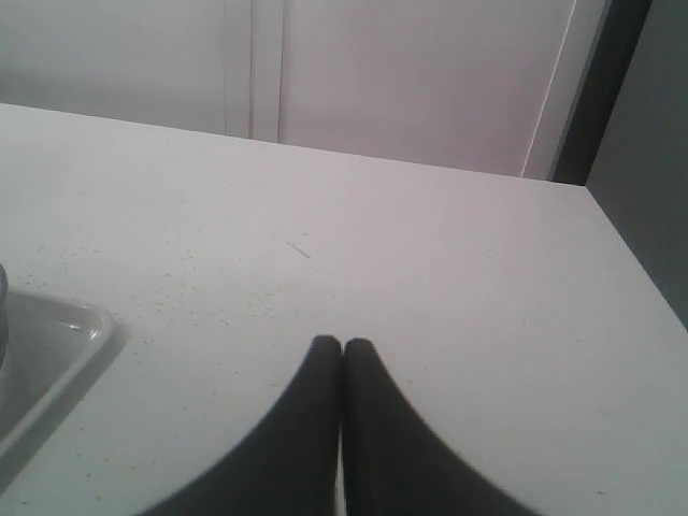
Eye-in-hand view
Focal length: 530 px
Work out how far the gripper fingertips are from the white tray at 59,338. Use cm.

The fingertips are 32.3 centimetres from the white tray at 59,338.

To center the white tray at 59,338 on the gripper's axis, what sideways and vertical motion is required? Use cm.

The alignment correction needed for the white tray at 59,338 in the tool frame is 19.4 centimetres to the left and 12.6 centimetres down.

